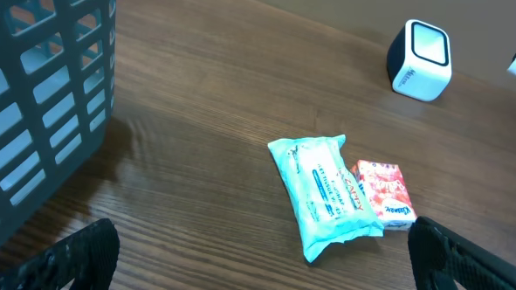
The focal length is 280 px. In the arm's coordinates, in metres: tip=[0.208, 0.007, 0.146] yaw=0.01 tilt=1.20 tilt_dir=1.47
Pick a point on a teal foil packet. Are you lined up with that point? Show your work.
Teal foil packet: pixel (337, 218)
Where the gripper would land if lowered vertically: below the image
Offset right in the image: about 0.104 m
Offset up in the image: about 0.075 m
Image right, in the arm's axes = (cos(yaw), sin(yaw)) = (cos(0.01), sin(0.01)) = (1.000, 0.010)
Image up, in the arm's axes = (-sin(yaw), cos(yaw)) = (-0.010, 1.000)
Move = offset right * image right + offset up * image up = 0.104 * (1.000, 0.010) + 0.075 * (-0.010, 1.000) = (0.103, 0.076) m
New position = tip + move = (0.208, 0.007) + (0.103, 0.076) = (0.311, 0.083) m
Length of the move = sqrt(0.103^2 + 0.076^2) = 0.128 m
Lined up (within 0.02 m)? 0.128 >= 0.02, so no
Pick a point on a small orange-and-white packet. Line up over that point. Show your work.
Small orange-and-white packet: pixel (380, 177)
Where the gripper would land if lowered vertically: below the image
Offset right in the image: about 0.171 m
Offset up in the image: about 0.136 m
Image right, in the arm's axes = (cos(yaw), sin(yaw)) = (cos(0.01), sin(0.01)) = (1.000, 0.010)
Image up, in the arm's axes = (-sin(yaw), cos(yaw)) = (-0.010, 1.000)
Move = offset right * image right + offset up * image up = 0.171 * (1.000, 0.010) + 0.136 * (-0.010, 1.000) = (0.170, 0.138) m
New position = tip + move = (0.208, 0.007) + (0.170, 0.138) = (0.378, 0.145) m
Length of the move = sqrt(0.170^2 + 0.138^2) = 0.219 m
Lined up already (within 0.02 m)? 0.219 >= 0.02, so no
